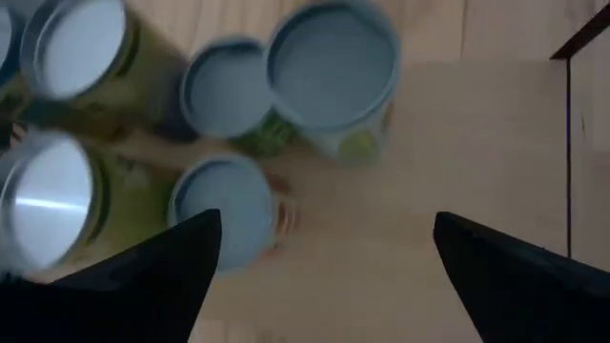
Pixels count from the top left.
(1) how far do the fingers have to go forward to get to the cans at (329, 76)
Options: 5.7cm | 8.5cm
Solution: 5.7cm
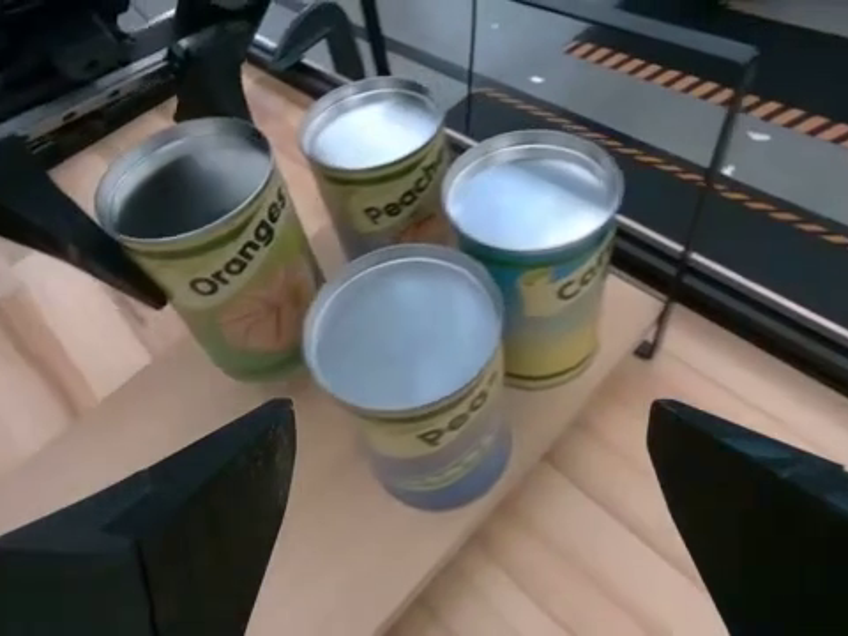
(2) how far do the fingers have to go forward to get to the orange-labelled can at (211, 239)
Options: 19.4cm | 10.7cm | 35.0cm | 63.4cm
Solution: 10.7cm
